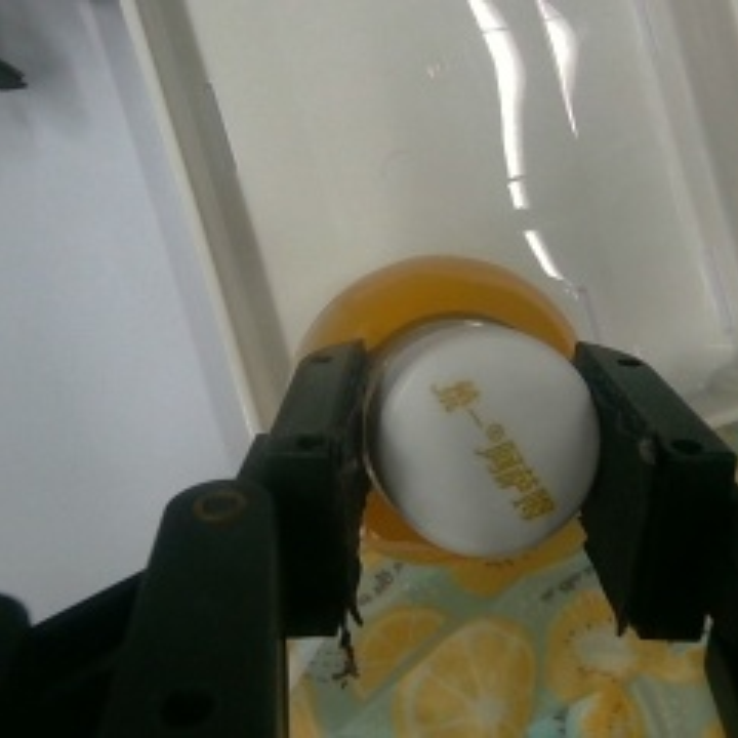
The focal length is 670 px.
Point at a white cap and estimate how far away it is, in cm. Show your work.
Pixel: (481, 441)
Endpoints: (484, 324), (484, 555)
Size in the image = 555 - 324 = 231 px
Physical size ≈ 3.1 cm
Depth = focal length * physical size / size in the image = 670 * 3.1 / 231 = 9.0 cm
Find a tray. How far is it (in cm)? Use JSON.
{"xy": [536, 136], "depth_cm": 26.1}
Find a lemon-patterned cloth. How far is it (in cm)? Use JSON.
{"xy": [496, 656], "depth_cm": 18.6}
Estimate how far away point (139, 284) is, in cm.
25.6
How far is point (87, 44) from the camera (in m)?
0.251
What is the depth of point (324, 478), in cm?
7.7
